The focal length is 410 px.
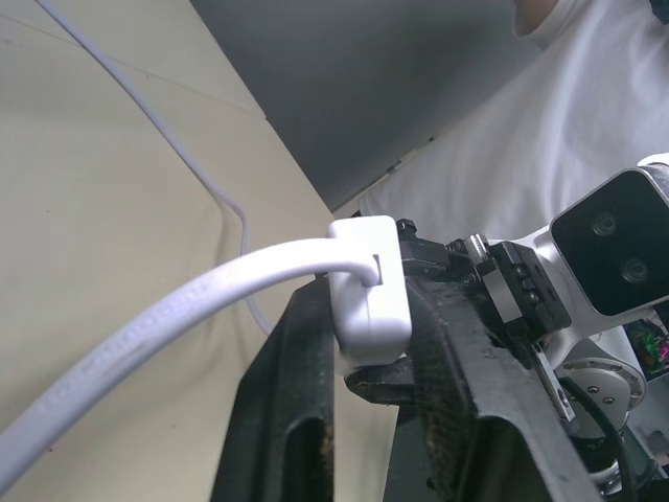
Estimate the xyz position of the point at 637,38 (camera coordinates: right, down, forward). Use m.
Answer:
(0.356, -0.253, 0.479)

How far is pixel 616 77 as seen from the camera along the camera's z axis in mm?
478

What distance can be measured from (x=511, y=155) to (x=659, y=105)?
0.515 ft

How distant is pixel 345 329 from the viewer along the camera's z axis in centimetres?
7.7

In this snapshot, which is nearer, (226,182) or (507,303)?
(507,303)

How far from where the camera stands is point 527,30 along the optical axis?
0.596 meters

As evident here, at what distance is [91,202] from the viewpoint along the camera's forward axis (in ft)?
0.735

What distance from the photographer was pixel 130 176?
0.865 feet

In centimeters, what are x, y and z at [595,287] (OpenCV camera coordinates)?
(9.2, 1.2, 14.5)

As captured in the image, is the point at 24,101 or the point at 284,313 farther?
the point at 24,101

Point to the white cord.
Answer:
[179, 307]

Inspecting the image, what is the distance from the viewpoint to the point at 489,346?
0.068 metres

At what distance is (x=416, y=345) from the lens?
78 millimetres

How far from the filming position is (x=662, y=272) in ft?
0.421

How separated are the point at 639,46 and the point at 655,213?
0.488 meters

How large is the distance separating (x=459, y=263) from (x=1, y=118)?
0.232 meters

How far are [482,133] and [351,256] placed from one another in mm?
567

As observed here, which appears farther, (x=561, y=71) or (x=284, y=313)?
(x=561, y=71)
